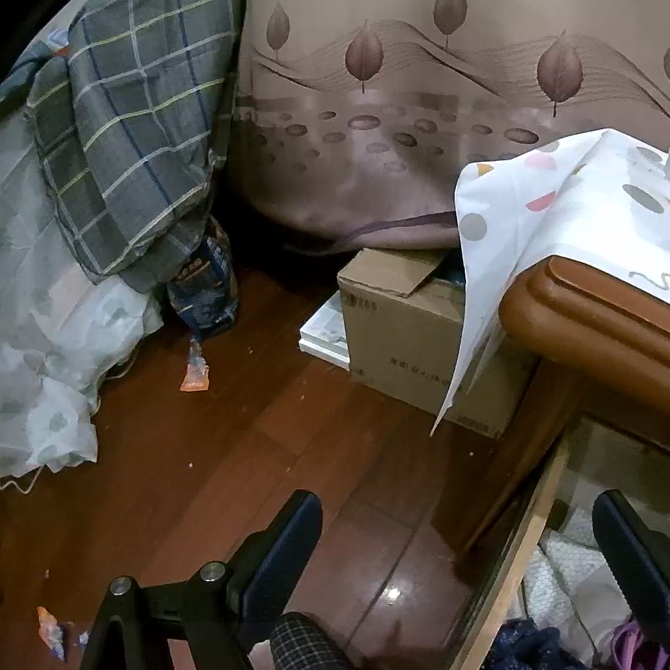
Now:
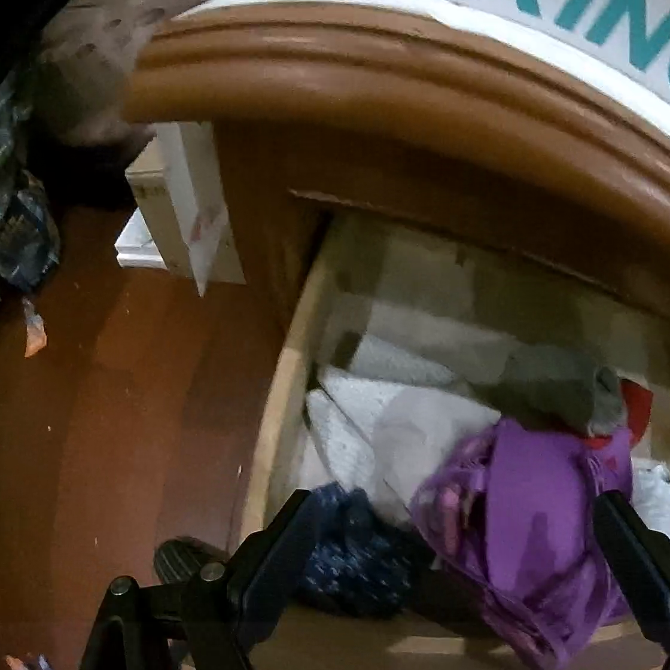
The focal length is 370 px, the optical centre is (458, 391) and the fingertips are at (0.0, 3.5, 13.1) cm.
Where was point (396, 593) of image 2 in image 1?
out of view
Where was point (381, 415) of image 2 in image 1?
[589, 576]
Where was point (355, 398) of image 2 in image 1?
[570, 559]
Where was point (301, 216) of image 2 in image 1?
[564, 419]
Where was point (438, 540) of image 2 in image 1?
out of view
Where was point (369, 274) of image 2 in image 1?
[580, 453]
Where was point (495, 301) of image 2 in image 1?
[662, 485]
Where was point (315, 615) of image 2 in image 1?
out of view
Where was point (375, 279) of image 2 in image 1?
[582, 457]
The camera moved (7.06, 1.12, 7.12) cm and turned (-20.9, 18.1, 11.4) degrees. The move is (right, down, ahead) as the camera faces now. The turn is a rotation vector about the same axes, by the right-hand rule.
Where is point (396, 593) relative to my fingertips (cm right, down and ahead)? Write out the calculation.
In image 1: out of view, so can't triangulate
Depth by eye ≈ 17.7 cm
Right of the camera ≈ -3.3 cm
Down from the camera ≈ 10.9 cm
From the fingertips = (right, down, depth) − fingertips = (-3.3, 10.9, 17.7) − (0.0, 3.5, 13.1) = (-3.3, 7.4, 4.6) cm
Would closing now pinch that exact spot? no
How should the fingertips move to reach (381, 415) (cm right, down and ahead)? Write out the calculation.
In image 1: (589, 576)
Lens distortion: too large to triangulate
Depth by eye ≈ 20.3 cm
Right of the camera = (x − centre x) × depth / focal length = (381 − 458) × 20.3 / 370 = -4.2 cm
Down from the camera = (y − centre y) × depth / focal length = (415 − 391) × 20.3 / 370 = 1.3 cm
From the fingertips = (right, down, depth) − fingertips = (-4.2, 1.3, 20.3) − (0.0, 3.5, 13.1) = (-4.2, -2.2, 7.2) cm
Would closing now pinch that exact spot? no
